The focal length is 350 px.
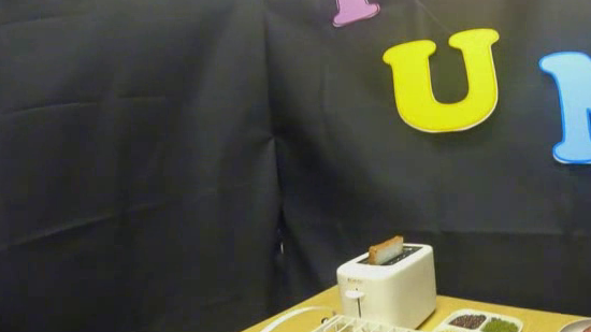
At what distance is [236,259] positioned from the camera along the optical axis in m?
1.067

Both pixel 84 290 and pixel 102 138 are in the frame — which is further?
pixel 102 138

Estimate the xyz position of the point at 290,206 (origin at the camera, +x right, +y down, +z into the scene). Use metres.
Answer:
(-0.017, 0.159, 1.209)

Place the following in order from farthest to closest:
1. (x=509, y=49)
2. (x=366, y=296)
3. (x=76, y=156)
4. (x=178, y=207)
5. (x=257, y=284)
(x=257, y=284) → (x=178, y=207) → (x=76, y=156) → (x=509, y=49) → (x=366, y=296)

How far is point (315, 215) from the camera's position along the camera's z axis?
1134 mm

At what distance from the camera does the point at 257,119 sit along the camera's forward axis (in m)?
1.185

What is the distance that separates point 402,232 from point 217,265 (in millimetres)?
564

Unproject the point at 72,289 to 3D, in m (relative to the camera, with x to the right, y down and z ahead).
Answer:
(-0.611, 0.302, 0.748)

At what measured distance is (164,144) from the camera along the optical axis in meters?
0.982

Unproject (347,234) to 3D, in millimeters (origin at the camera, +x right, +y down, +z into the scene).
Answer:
(158, 239, 1044)

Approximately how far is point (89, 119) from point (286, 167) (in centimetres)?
68.1

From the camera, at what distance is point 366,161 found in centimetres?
100.1

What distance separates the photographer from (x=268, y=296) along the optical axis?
1.115 metres

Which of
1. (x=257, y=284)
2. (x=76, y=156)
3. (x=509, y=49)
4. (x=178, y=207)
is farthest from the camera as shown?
(x=257, y=284)

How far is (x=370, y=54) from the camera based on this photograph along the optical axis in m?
1.008

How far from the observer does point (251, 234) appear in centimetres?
111.4

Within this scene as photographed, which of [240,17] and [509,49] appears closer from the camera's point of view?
[509,49]

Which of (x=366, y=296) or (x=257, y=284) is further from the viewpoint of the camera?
(x=257, y=284)

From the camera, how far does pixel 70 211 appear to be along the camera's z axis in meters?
0.790

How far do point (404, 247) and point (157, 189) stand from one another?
68.6 centimetres

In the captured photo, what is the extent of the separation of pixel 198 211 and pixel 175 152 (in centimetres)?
21.2

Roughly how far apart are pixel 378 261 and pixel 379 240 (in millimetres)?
348

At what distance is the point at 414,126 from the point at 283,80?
1.769ft
